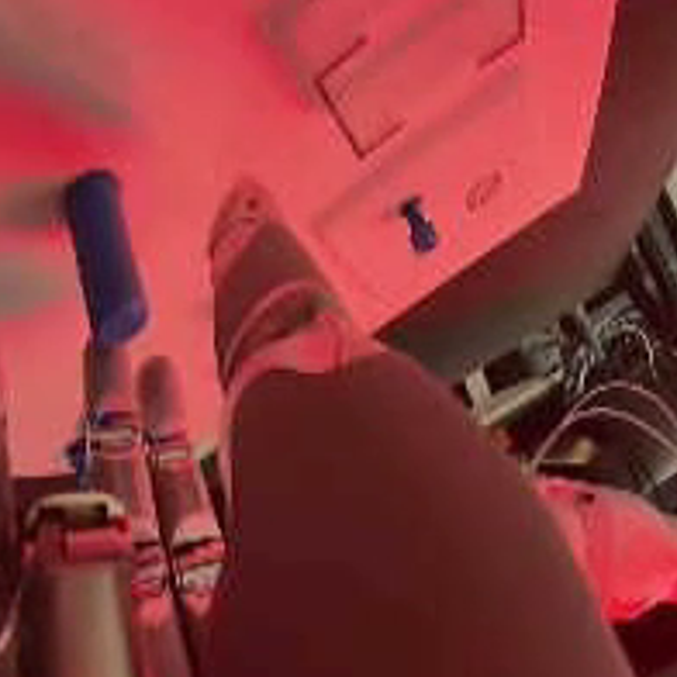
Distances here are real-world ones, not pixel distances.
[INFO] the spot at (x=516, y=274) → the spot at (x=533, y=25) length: 0.281 m.
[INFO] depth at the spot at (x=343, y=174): 0.194 m.
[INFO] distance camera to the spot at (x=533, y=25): 0.169 m.
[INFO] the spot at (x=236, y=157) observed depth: 0.157 m.
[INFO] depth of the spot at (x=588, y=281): 0.605 m.
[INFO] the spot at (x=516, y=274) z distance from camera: 0.430 m.
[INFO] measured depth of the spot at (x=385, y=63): 0.133 m.
